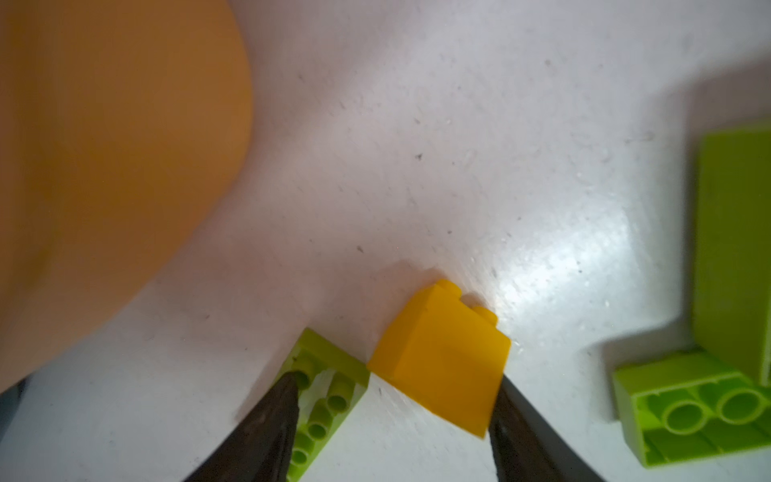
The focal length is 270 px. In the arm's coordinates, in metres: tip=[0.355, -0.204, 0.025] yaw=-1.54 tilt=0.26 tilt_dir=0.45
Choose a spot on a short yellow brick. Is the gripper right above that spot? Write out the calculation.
Short yellow brick: at (442, 362)
Where the gripper would land: (389, 361)
Error right in the image ≈ 0.018 m
Error up in the image ≈ 0.019 m
Image right, in the arm's axes = (cos(yaw), sin(yaw)) = (cos(-1.54), sin(-1.54)) = (0.031, -1.000)
Image up, in the arm's axes = (-sin(yaw), cos(yaw)) = (1.000, 0.031)
Move = error right * image right + error up * image up = 0.018 * (0.031, -1.000) + 0.019 * (1.000, 0.031) = (0.020, -0.017) m
New position = tip + move = (0.355, -0.204) + (0.020, -0.017) = (0.375, -0.221) m
Distance to move = sqrt(0.020^2 + (-0.017)^2) = 0.026 m
Lined up (within 0.02 m)? 0.026 >= 0.02, so no
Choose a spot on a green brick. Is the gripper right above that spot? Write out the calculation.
Green brick: at (321, 392)
Where the gripper would land: (389, 361)
Error right in the image ≈ -0.025 m
Error up in the image ≈ -0.006 m
Image right, in the arm's axes = (cos(yaw), sin(yaw)) = (cos(-1.54), sin(-1.54)) = (0.031, -1.000)
Image up, in the arm's axes = (-sin(yaw), cos(yaw)) = (1.000, 0.031)
Move = error right * image right + error up * image up = -0.025 * (0.031, -1.000) + (-0.006) * (1.000, 0.031) = (-0.007, 0.025) m
New position = tip + move = (0.355, -0.204) + (-0.007, 0.025) = (0.348, -0.179) m
Distance to move = sqrt((-0.007)^2 + 0.025^2) = 0.026 m
Lined up (within 0.02 m)? 0.026 >= 0.02, so no
